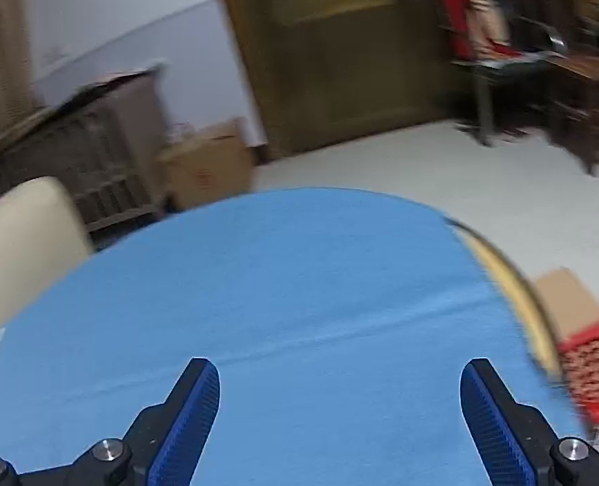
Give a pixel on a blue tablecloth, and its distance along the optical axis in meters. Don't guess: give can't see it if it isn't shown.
(309, 334), 0.46m

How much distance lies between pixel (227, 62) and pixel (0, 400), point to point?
It's about 2.39m.

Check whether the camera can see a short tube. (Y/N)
N

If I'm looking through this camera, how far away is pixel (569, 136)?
Somewhere near 2.00m.

